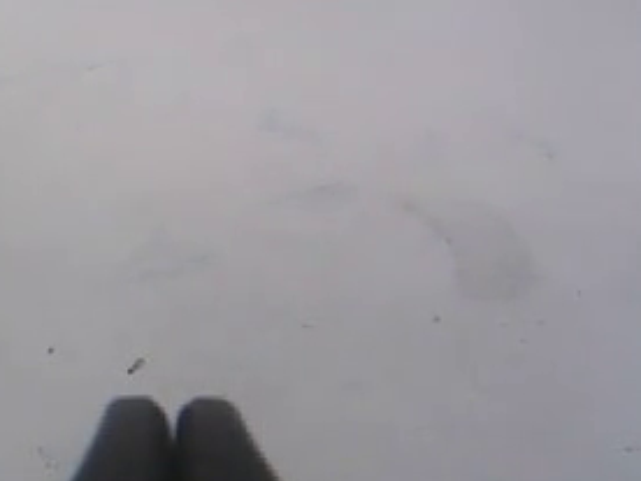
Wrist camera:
**Question:** Depth of the spot at (435,131) from the viewer, in millimeters? No need to be exact. Just the number.
**Answer:** 467

**Question:** Depth of the spot at (52,319) from the viewer, in millimeters? No need to be exact. Just the number.
**Answer:** 376

**Question:** Depth of the spot at (1,8) from the viewer, in millimeters? No need to be exact. Just the number.
**Answer:** 545

**Question:** Depth of the spot at (77,444) from the viewer, in millimeters? No need to be exact. Just the number.
**Answer:** 335

**Question:** Depth of the spot at (365,461) from the viewer, in millimeters? No need to be exact. Just the number.
**Answer:** 335

**Question:** Depth of the spot at (484,228) from the viewer, in millimeters? No need to be exact. Just the number.
**Answer:** 419

